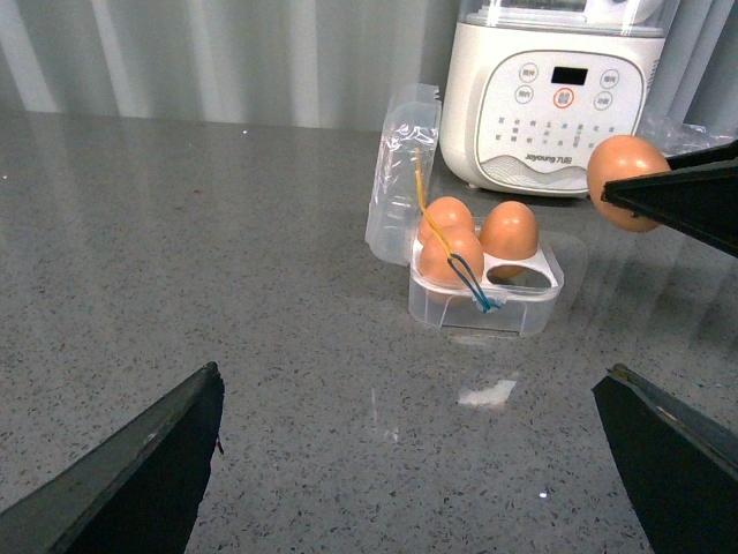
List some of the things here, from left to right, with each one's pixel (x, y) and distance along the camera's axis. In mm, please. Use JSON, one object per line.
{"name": "clear plastic egg holder", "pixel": [524, 304], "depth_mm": 285}
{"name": "white kitchen appliance", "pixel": [533, 87], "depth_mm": 429}
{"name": "clear plastic bag", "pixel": [672, 137], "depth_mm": 623}

